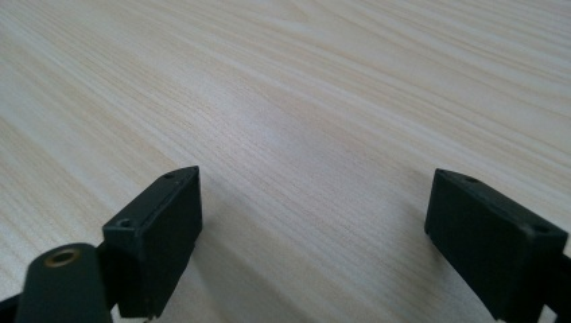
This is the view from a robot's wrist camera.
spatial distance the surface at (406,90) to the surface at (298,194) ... 7 cm
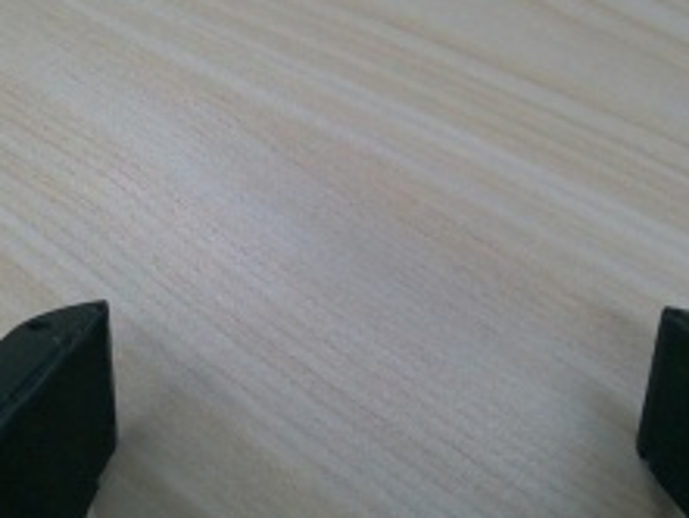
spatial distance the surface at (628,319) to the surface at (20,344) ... 10 cm
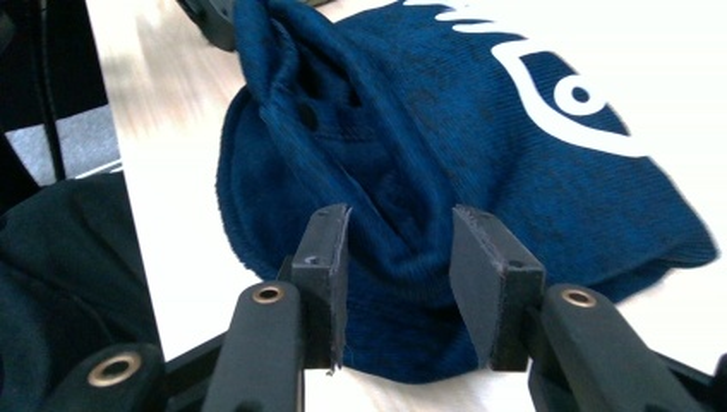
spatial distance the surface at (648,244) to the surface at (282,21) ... 18 cm
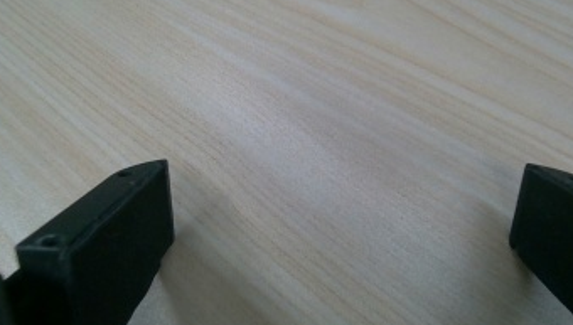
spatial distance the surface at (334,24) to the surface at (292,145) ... 5 cm
